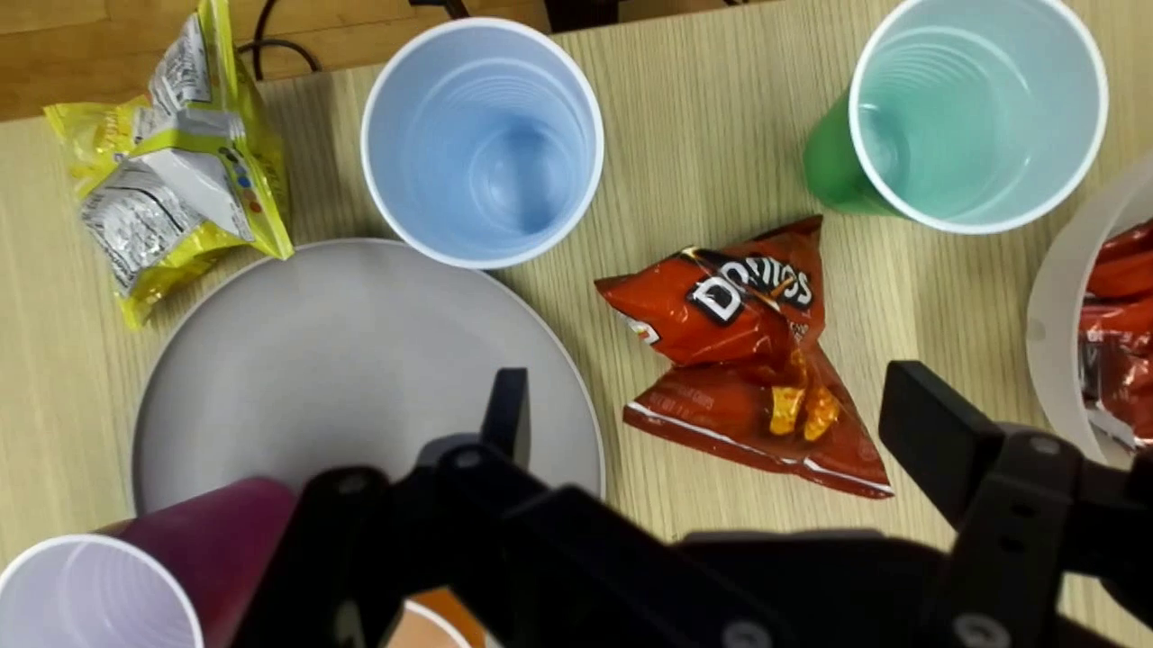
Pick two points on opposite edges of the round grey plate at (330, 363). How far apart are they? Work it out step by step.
Real span ≈ 23.9 cm
Edge pixels: (150, 379), (572, 363)
Apparent span = sqrt((572 - 150)^2 + (379 - 363)^2) = 422 px
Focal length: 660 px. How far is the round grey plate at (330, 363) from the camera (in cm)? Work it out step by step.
Depth = focal length * real span / apparent span = 660 * 23.9 / 422 = 37.4 cm
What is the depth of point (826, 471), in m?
0.294
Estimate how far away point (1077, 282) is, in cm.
28.3
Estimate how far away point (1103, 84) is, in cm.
22.9
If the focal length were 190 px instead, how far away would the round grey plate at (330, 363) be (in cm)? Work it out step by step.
Depth = focal length * real span / apparent span = 190 * 23.9 / 422 = 10.8 cm
